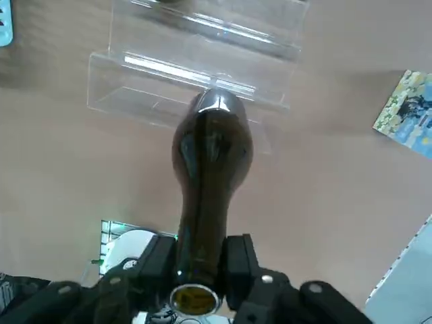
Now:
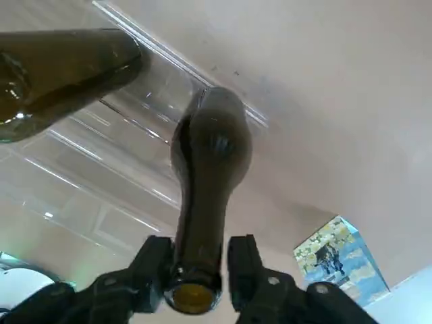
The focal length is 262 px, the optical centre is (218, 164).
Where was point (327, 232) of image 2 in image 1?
[401, 91]
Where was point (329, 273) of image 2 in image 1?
[419, 117]
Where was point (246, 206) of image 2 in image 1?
[313, 94]
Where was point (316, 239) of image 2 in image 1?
[393, 102]
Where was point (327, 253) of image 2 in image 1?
[410, 104]
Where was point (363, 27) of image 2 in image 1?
out of view
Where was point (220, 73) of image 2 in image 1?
out of view
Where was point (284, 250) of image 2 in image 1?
[363, 130]
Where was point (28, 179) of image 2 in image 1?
[117, 138]
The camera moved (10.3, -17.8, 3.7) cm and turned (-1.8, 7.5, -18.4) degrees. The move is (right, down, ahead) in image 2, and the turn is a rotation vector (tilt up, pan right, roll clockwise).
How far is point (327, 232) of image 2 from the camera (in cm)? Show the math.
Match in image 1: (401, 91)
Lens distortion: small
Corrected for the turn = (401, 91) rotated by (1.8, -7.5, 18.4) degrees = (369, 140)
Disparity in y = 140 - 232 = -92 px
Pixels from centre = 140 - 164 = -24 px
Depth = (focal length * move down - pixels from centre * move ahead) / disparity = (262 * (-17.8) - (-24) * 3.7) / (-92) = (-4663.6 - (-88.8)) / (-92) = -4574.8 / (-92) = 49.7 cm
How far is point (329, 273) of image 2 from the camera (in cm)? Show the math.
Match in image 1: (419, 117)
Lens distortion: small
Corrected for the turn = (419, 117) rotated by (1.8, -7.5, 18.4) degrees = (375, 168)
Disparity in y = 168 - 273 = -105 px
Pixels from centre = 168 - 164 = 4 px
Depth = (focal length * move down - pixels from centre * move ahead) / disparity = (262 * (-17.8) - 4 * 3.7) / (-105) = (-4663.6 - 14.8) / (-105) = -4678.4 / (-105) = 44.6 cm
